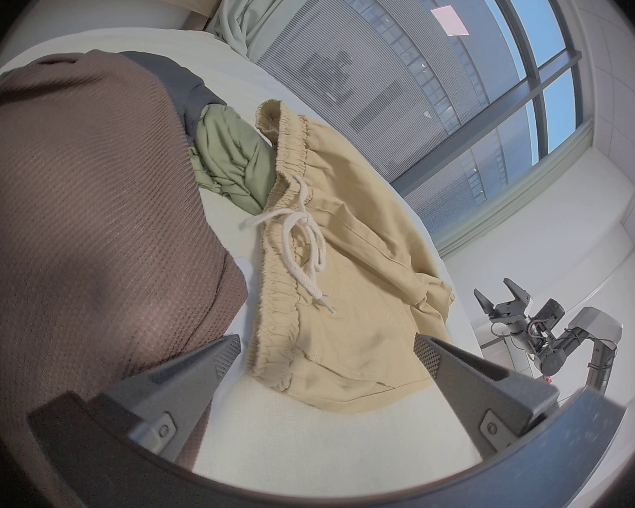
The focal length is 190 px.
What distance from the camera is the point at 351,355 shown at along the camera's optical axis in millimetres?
159

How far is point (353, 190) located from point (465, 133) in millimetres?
1549

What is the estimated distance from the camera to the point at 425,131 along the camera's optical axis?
1.062m

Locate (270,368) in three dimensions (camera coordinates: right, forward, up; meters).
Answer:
(-0.028, 0.101, -0.068)

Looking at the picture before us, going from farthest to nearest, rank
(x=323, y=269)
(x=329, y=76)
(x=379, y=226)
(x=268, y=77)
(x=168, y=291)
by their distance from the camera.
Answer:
(x=329, y=76)
(x=268, y=77)
(x=379, y=226)
(x=323, y=269)
(x=168, y=291)

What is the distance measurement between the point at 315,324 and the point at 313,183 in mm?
133

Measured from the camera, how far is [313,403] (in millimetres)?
112

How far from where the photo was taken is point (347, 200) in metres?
0.193

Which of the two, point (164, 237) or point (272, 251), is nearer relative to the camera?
point (164, 237)

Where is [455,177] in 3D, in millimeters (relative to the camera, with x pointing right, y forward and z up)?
(1133, 1251, 621)

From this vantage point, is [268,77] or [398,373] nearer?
[398,373]

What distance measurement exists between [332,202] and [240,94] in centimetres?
33.4

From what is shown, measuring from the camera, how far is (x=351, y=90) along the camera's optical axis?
0.860 metres

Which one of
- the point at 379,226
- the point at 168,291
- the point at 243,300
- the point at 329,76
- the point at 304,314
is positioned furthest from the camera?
the point at 329,76

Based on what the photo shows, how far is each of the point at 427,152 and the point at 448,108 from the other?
1.204 ft

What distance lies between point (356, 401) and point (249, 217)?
19.4 centimetres

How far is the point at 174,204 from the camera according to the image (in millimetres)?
83

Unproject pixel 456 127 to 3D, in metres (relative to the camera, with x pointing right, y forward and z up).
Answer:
(1.037, 1.015, 0.939)

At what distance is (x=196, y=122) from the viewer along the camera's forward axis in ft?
0.405

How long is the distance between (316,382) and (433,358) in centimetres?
8.2

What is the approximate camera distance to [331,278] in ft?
0.638

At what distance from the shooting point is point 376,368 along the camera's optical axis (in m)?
0.175

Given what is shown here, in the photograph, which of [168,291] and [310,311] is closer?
[168,291]
